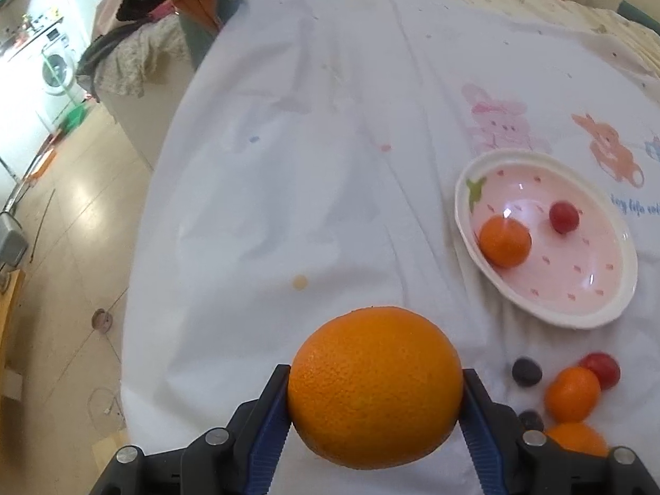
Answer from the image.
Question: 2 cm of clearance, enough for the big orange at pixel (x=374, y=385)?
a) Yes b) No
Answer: b) No

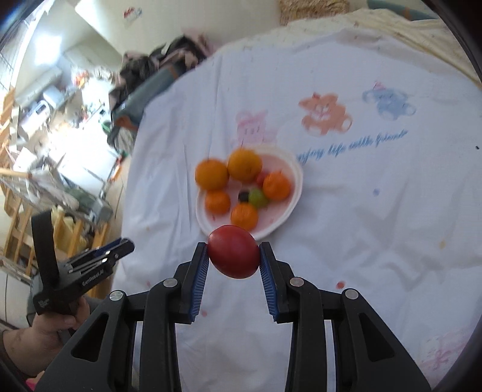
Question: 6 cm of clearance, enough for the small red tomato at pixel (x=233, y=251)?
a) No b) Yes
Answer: b) Yes

